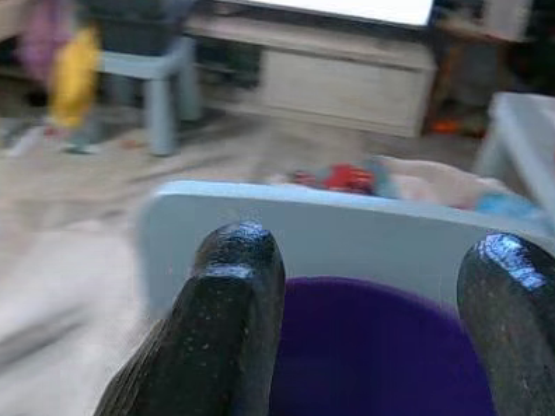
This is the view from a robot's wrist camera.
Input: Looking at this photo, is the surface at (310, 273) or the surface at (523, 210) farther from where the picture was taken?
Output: The surface at (523, 210).
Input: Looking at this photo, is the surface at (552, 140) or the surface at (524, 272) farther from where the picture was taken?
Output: The surface at (552, 140).
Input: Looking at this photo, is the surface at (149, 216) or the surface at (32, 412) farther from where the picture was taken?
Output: The surface at (32, 412).
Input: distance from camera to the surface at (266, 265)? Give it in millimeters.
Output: Approximately 87 mm.
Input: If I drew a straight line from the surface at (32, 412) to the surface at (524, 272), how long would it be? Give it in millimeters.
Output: Approximately 1081 mm.
